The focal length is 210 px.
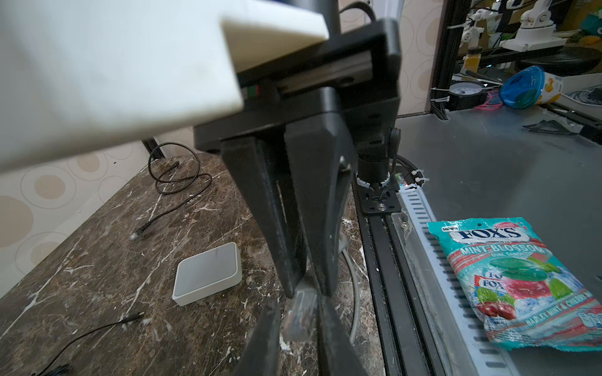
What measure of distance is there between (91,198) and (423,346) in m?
0.858

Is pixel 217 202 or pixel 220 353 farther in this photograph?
pixel 217 202

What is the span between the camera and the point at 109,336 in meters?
0.319

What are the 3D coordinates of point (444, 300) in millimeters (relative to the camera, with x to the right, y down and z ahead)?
(190, 137, 273)

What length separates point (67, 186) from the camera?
57.1cm

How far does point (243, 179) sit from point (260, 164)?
11 mm

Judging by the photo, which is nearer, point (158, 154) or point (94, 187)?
point (94, 187)

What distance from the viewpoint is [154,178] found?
66.8 cm

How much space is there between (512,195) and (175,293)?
1.941 feet

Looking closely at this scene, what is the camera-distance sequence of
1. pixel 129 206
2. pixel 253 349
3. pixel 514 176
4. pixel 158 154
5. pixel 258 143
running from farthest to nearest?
1. pixel 158 154
2. pixel 129 206
3. pixel 514 176
4. pixel 258 143
5. pixel 253 349

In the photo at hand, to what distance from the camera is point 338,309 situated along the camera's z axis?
290 mm

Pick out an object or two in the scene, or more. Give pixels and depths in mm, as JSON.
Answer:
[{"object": "plug", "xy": [299, 309], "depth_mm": 92}]

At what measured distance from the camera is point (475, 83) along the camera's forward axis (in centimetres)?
65.7

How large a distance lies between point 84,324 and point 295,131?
48.9 centimetres

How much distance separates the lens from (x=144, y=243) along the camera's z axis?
45.7 cm

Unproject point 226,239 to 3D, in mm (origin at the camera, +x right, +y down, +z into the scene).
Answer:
(-144, 97, 423)

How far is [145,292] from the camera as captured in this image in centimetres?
36.7

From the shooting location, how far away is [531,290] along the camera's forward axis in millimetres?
235
